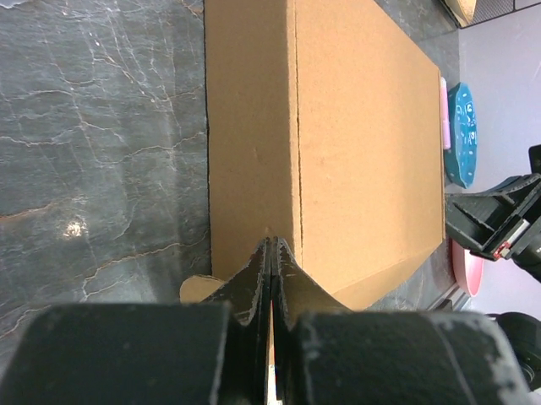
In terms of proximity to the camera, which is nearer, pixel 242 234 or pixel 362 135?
pixel 242 234

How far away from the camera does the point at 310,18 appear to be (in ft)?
0.538

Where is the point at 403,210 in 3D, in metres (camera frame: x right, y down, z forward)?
(0.102, 0.006, 0.264)

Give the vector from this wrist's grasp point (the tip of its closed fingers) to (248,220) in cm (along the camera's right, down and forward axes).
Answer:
(-1.2, -1.0, 2.0)

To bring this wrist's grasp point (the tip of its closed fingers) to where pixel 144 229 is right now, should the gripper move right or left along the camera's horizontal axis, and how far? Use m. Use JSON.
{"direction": "left", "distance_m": 0.062}

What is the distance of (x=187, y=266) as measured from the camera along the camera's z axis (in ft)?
0.588

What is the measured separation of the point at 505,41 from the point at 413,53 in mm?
532

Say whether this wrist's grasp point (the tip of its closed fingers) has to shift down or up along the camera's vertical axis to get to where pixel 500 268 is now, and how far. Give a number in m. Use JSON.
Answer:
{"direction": "down", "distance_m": 0.123}

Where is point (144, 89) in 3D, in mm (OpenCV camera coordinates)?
(-64, -56, 161)

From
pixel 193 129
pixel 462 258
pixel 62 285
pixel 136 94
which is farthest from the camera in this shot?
pixel 462 258

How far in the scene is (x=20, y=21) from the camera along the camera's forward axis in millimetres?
124

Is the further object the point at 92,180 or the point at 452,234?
the point at 452,234

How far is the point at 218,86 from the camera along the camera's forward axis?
0.183 m

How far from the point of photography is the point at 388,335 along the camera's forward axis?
0.033m

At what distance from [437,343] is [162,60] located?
0.583 ft

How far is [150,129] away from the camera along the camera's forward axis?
6.45 inches

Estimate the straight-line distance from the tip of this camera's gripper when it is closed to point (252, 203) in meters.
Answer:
0.028

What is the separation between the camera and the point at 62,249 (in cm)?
13.4

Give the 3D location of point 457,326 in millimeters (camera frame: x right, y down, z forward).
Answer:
(19, 13, 33)

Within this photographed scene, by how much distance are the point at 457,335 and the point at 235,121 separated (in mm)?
157

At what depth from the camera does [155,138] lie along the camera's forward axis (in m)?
0.166

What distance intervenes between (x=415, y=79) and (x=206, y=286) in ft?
0.836

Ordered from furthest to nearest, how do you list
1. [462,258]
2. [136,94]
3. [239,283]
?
[462,258] → [136,94] → [239,283]

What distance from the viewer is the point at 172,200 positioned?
173 millimetres

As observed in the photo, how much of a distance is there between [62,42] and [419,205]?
279 millimetres

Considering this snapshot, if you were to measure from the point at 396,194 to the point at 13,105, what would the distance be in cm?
23.2

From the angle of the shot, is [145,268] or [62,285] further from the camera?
[145,268]
